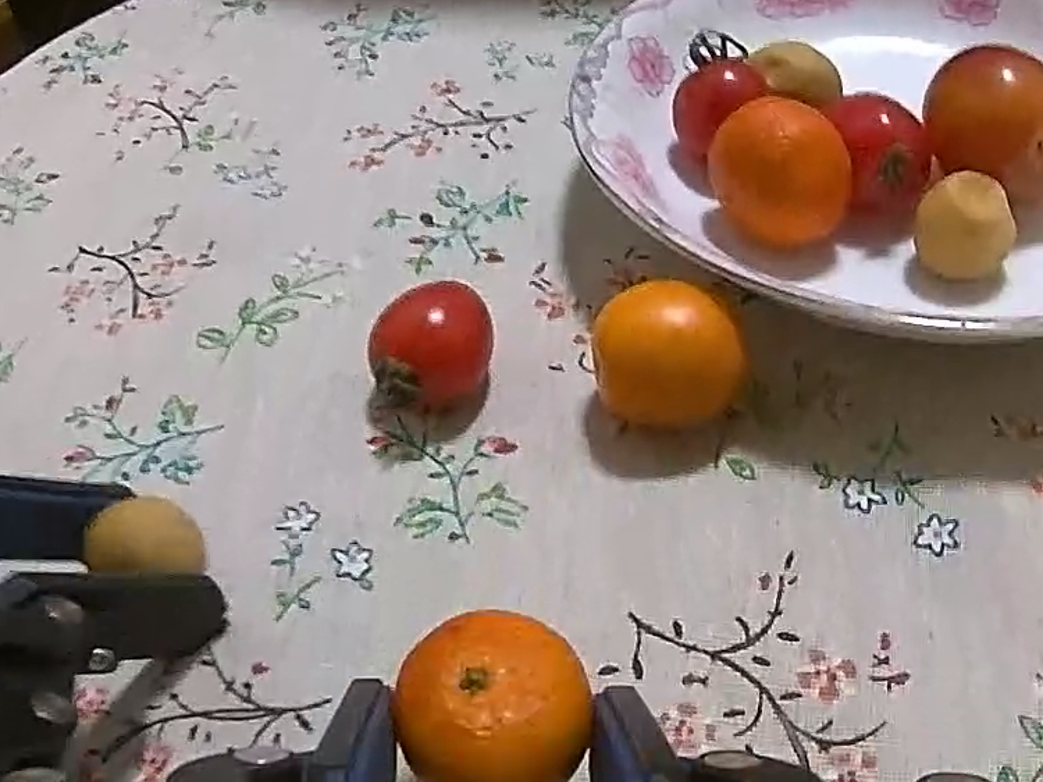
**If the robot grabbed the yellow fruit @ (967, 227) when it meant to grab the red tomato @ (426, 340), did it err to the right or left?
Options: left | right**
right

**Starting at the yellow fruit @ (967, 227) and applying the offset to the red tomato @ (426, 340) twice, on which side of the red tomato @ (426, 340) do you land, right or left?
Options: left | right**
left

